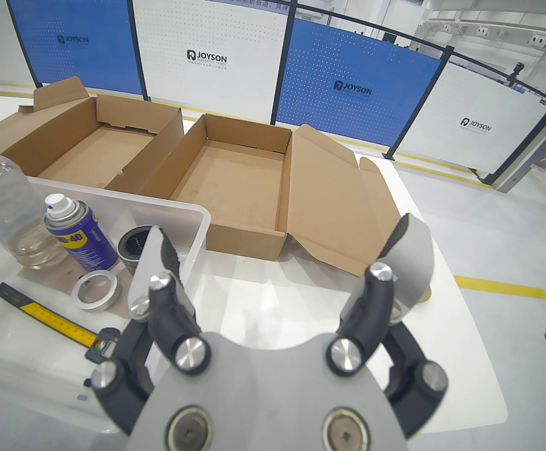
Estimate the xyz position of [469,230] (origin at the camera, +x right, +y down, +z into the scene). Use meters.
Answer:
(1.718, 0.118, 1.690)

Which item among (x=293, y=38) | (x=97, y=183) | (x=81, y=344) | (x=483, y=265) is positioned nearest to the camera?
(x=81, y=344)

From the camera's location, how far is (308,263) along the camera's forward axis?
0.32m

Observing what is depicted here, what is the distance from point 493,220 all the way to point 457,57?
1.57 metres

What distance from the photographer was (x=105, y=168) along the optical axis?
15.24 inches

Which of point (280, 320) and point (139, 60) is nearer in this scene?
point (280, 320)

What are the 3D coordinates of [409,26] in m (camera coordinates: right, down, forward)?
(1.564, -2.179, 2.131)

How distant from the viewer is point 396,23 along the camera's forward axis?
83.43 inches

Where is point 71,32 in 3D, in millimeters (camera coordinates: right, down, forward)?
(-2096, -1928, 1827)

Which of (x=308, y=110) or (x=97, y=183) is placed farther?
(x=308, y=110)

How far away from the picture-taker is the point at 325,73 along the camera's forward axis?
1.95 metres

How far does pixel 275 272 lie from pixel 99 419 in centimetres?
24.1

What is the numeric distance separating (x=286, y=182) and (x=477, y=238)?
2147mm

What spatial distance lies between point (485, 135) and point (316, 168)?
9.659ft

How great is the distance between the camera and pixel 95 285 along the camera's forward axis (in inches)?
9.61

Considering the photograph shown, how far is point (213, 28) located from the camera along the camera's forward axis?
1.77 m

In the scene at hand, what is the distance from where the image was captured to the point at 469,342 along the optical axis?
0.902 ft

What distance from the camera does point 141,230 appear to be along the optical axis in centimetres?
23.2

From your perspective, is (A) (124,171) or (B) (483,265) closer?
(A) (124,171)

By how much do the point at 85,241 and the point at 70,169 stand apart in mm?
267

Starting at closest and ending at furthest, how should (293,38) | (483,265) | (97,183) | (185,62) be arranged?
(97,183)
(483,265)
(293,38)
(185,62)

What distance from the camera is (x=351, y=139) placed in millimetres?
2399

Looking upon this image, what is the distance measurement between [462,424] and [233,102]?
2627mm
